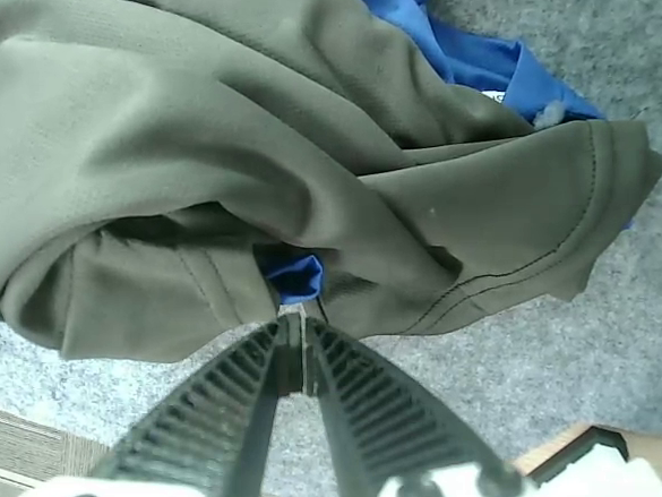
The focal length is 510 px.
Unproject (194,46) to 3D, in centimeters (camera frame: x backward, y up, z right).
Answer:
(-13.7, 5.4, -3.7)

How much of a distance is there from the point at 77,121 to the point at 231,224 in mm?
45

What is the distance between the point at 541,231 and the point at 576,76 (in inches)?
2.91

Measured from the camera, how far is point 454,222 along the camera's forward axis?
163 mm

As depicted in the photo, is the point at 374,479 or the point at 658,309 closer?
the point at 374,479

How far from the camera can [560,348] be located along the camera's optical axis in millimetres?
229

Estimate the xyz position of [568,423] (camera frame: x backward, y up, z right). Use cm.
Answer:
(-23.5, -8.0, 10.8)

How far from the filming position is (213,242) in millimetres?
138

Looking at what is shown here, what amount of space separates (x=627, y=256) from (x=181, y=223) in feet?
0.599

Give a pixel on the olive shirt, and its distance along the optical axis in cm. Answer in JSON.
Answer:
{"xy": [196, 139], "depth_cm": 12.3}

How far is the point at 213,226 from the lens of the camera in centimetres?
13.9

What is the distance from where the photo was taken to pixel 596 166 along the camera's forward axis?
0.544 ft

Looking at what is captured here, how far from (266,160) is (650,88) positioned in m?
0.159

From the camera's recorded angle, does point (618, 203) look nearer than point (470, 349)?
Yes

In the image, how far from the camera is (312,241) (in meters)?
0.159

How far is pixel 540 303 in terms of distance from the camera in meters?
0.226

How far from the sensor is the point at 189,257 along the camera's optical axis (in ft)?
0.444

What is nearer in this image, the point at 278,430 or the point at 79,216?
the point at 79,216

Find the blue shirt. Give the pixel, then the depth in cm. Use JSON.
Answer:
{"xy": [469, 36], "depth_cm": 20.1}
